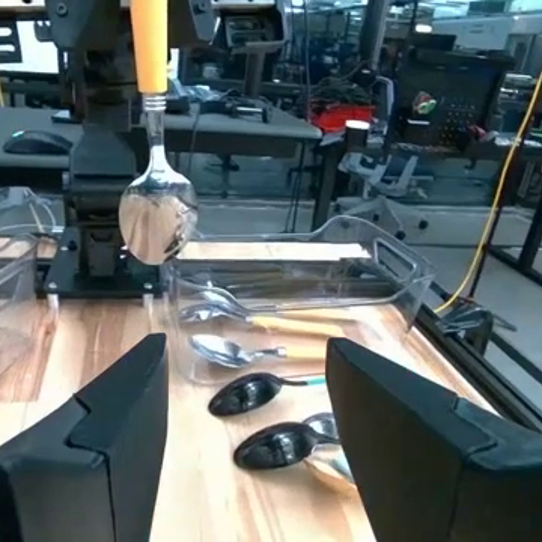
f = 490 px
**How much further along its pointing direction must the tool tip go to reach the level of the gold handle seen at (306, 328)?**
About 369 mm along the axis.

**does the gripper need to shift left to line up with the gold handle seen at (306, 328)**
No

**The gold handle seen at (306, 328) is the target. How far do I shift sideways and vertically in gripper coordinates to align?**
It's 87 mm to the right and 186 mm down.

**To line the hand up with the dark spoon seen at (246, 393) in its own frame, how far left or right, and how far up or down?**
In the gripper frame, pointing the fingers straight at the dark spoon seen at (246, 393) calls for a shift of 16 mm to the right and 186 mm down.

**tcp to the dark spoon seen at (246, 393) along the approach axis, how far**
Roughly 251 mm ahead of the tips.

